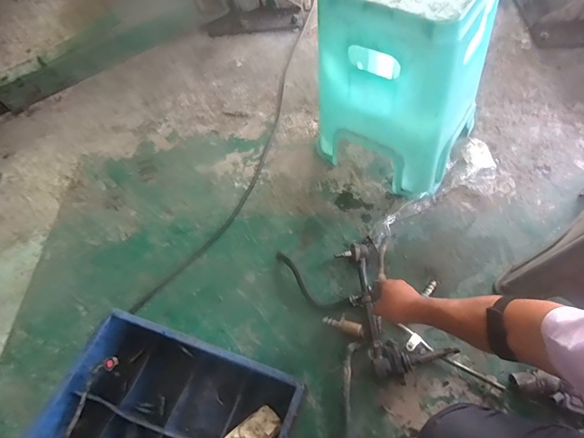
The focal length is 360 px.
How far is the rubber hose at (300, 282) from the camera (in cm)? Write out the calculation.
Endpoints: (275, 255), (349, 305)
Real span ≈ 20.8 cm
Span in the image = √((349 − 275)² + (305 − 255)²) = 89 px
Distance = focal length × real span ÷ span in the image = 360 × 20.8 ÷ 89 = 84.1 cm
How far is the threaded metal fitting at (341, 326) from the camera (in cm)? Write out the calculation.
Endpoints: (323, 317), (365, 335)
Real span ≈ 9.9 cm
Span in the image = √((365 − 323)² + (335 − 317)²) = 46 px
Distance = focal length × real span ÷ span in the image = 360 × 9.9 ÷ 46 = 77.5 cm
